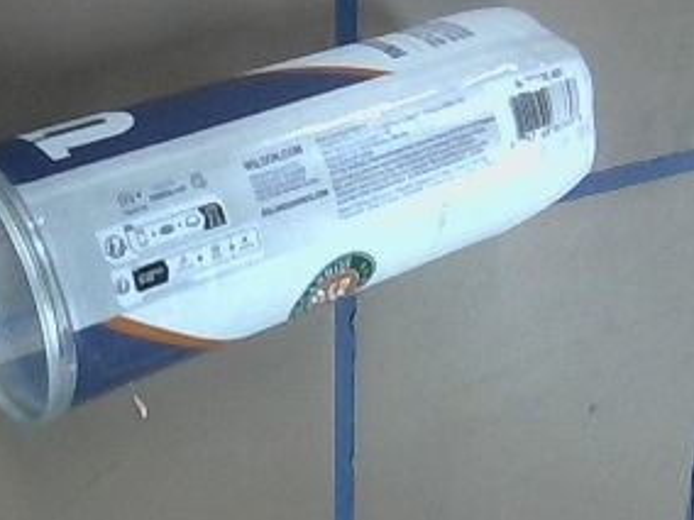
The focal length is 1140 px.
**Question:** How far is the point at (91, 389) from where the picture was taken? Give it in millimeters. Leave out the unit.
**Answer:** 292

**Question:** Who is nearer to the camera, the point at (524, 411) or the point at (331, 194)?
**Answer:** point at (331, 194)

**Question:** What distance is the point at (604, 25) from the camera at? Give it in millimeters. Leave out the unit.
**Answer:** 495

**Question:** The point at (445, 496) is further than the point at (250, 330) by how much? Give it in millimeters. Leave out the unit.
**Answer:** 171

